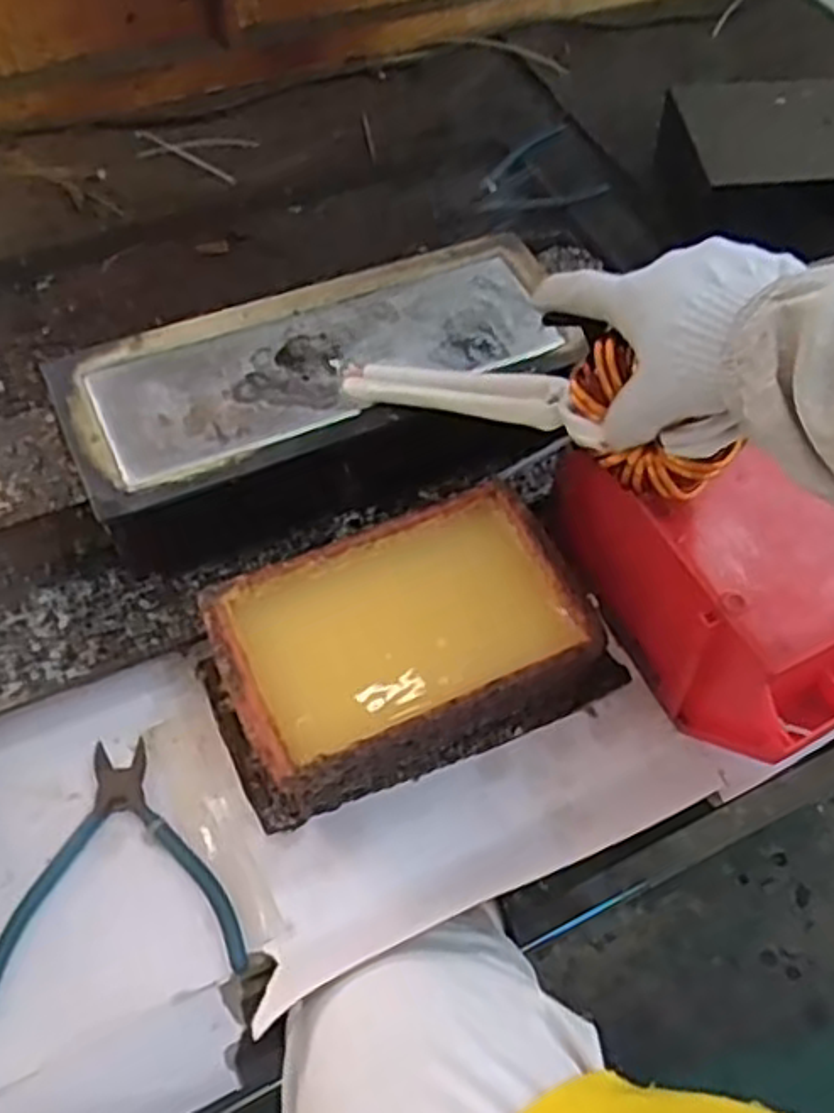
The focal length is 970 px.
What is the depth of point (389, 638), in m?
0.539
